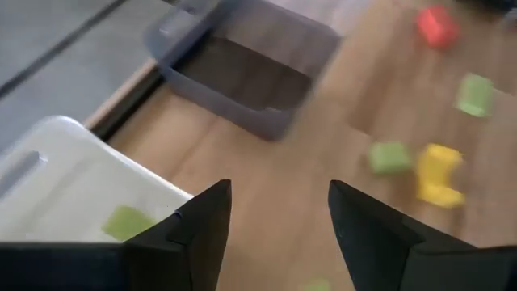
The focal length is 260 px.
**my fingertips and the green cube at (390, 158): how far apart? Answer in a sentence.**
The gap is 23.1 cm.

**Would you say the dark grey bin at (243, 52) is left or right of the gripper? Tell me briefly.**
Left!

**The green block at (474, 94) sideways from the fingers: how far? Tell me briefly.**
Estimate: 29.0 cm right.

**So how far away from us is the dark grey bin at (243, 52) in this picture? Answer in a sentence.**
It's roughly 39.5 cm from the lens.

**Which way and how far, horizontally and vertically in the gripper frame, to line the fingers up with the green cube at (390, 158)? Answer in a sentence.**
You'd move 13.6 cm right and 5.7 cm down.

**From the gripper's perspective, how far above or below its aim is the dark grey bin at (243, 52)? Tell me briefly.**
5.5 cm up.

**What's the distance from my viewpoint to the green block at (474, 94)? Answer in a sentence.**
It's roughly 36.3 cm from the lens.

